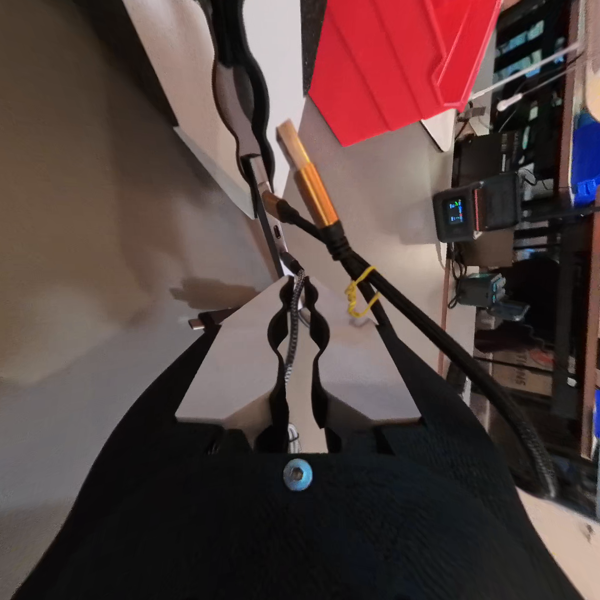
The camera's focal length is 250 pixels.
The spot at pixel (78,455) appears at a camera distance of 12.8 centimetres.
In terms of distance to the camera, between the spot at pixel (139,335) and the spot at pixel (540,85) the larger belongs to the spot at pixel (540,85).
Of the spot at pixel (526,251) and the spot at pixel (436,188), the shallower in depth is the spot at pixel (436,188).
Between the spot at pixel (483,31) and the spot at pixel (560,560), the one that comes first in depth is the spot at pixel (483,31).
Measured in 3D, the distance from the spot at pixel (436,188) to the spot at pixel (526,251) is 241.9 centimetres.
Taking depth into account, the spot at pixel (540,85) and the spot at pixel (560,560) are 437.6 centimetres apart.
